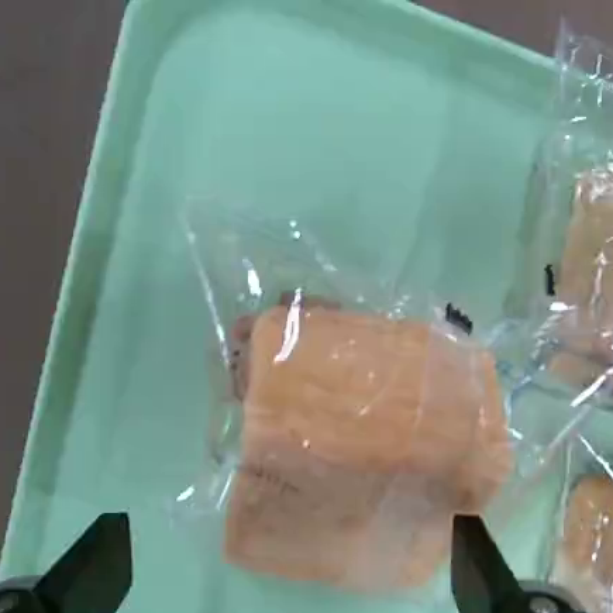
> How far forward, along the gripper's axis, is the green tray @ (379, 120) from the tips of the jaws?
~4.1 cm
> Relative to the claw's center line in the wrist camera, how far up or down is the green tray @ (379, 120)?
12.1 cm up
> Is the green tray @ (379, 120) found on the right side of the jaws from the camera's view? Answer yes or no.
yes
